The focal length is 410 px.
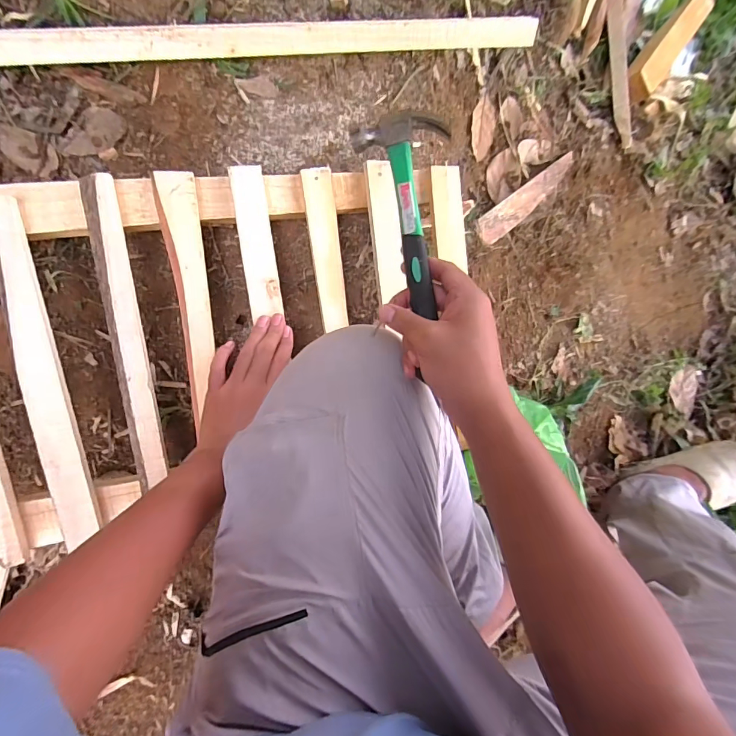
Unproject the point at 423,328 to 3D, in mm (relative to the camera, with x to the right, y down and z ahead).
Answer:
(45, -32, 334)

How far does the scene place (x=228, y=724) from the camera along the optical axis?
32.0 cm

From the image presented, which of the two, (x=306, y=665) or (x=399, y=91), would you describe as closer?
(x=306, y=665)

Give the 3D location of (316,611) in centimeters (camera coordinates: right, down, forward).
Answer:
(-4.2, 19.7, 32.9)

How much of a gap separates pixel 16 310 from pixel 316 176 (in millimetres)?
362

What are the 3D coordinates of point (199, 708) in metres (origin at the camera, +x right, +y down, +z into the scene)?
(-0.141, 0.285, 0.340)

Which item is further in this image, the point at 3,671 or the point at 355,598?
the point at 355,598

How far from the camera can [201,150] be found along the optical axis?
1.683 ft

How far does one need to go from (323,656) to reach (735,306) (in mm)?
1336

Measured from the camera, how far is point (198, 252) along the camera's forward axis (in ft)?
1.570

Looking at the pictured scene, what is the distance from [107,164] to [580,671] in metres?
0.706

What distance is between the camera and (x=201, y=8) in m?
0.480

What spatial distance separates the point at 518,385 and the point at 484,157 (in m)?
0.415

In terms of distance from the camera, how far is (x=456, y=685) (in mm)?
320

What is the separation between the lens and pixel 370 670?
0.335 meters

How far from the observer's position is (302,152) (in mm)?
539

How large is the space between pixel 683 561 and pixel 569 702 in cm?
33.6

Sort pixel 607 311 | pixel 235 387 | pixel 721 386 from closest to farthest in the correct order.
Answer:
1. pixel 235 387
2. pixel 607 311
3. pixel 721 386

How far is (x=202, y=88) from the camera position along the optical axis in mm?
505

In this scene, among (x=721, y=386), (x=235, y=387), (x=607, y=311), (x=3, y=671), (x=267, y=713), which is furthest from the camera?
(x=721, y=386)

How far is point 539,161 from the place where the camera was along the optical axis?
0.775 meters

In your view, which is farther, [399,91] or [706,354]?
[706,354]

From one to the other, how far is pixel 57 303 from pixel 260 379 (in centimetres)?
32.1
